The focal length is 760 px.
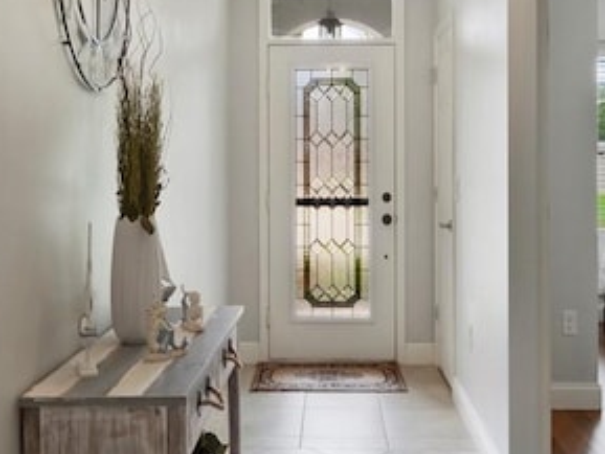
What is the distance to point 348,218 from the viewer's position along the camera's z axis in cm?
500

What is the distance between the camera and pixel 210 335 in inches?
87.5

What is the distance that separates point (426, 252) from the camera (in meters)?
4.97

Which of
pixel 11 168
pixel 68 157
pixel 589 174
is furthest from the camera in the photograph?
pixel 589 174

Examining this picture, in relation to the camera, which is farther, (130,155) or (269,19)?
(269,19)

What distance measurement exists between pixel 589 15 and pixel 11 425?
3.59 meters

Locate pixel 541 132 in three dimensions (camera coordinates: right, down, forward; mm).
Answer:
(937, -375, 2966)

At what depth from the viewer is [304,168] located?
196 inches

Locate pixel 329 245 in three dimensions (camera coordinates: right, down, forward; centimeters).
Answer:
(18, 11, 503)

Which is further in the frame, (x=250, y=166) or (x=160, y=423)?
(x=250, y=166)

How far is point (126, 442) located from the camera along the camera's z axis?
170cm

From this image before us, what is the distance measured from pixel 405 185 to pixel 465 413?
1576 mm

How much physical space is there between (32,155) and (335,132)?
333 cm

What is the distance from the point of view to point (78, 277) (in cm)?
209

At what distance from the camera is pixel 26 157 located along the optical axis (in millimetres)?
1715

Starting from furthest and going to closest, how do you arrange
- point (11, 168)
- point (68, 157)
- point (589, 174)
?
point (589, 174) → point (68, 157) → point (11, 168)

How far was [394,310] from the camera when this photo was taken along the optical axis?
501 centimetres

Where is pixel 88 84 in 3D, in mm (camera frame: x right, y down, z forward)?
(-593, -398, 2087)

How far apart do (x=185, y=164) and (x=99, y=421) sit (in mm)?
1876

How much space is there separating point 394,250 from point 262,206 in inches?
35.5

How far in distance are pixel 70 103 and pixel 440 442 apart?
2.46 m

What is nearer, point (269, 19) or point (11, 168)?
point (11, 168)

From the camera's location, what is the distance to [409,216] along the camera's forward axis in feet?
16.2
